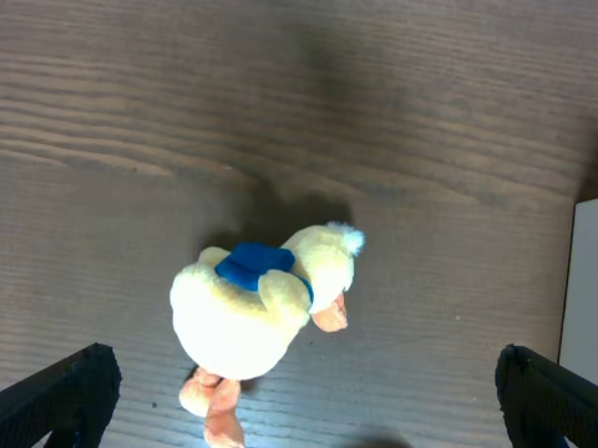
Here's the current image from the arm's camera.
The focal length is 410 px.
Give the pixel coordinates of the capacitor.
I can't spot any capacitor.

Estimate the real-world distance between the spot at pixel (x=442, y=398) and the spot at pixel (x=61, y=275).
27.5 cm

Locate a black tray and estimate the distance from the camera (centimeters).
I can't tell, because I don't see any black tray.

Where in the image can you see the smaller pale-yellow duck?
(x=257, y=316)

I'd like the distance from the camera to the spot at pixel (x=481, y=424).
27.5 cm

